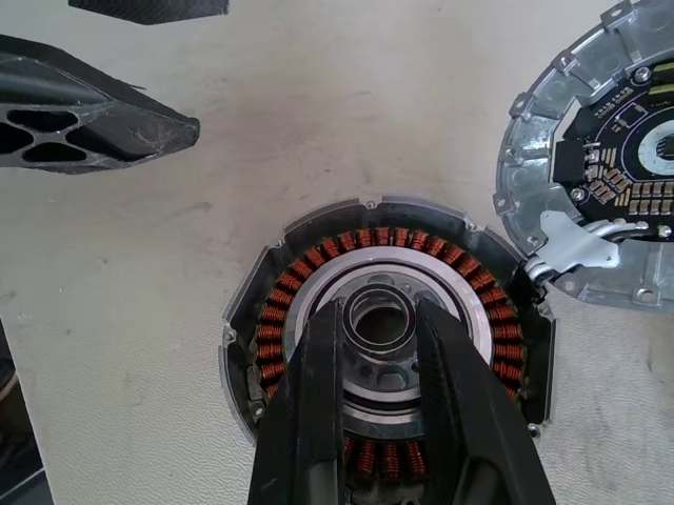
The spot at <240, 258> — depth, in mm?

~152mm.

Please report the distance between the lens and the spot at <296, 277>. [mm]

~111mm.

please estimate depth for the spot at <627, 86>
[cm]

~10.8cm.

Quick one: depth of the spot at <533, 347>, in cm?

~10.0cm.

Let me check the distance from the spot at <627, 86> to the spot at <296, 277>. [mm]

~101mm.

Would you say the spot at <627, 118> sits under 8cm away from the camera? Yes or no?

No.

